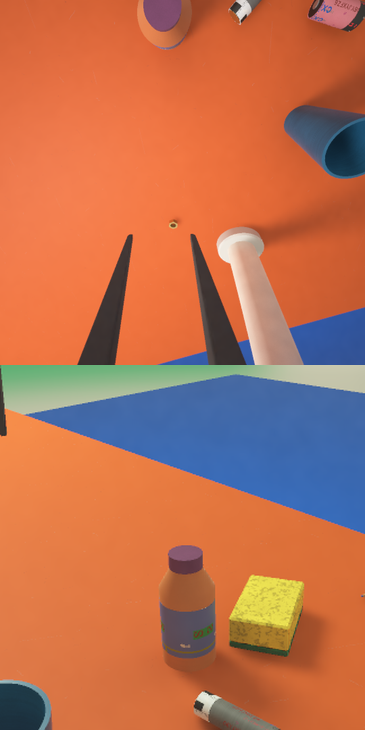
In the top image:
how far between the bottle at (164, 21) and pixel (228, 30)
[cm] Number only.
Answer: 13.1
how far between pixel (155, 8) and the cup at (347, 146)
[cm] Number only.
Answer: 26.0
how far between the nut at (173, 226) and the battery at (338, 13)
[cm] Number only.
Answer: 37.0
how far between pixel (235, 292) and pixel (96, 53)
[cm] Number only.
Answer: 57.2
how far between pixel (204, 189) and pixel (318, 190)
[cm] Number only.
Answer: 19.7
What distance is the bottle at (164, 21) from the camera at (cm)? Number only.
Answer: 16.7
